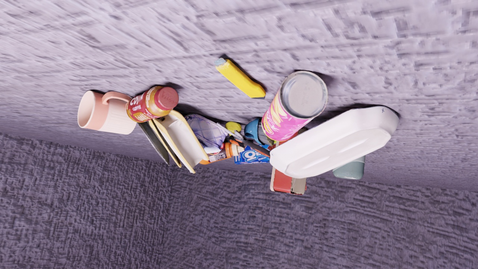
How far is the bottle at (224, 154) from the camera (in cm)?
105.6
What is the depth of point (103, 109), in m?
0.726
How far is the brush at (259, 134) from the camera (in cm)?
84.9
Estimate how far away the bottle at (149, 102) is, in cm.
67.3
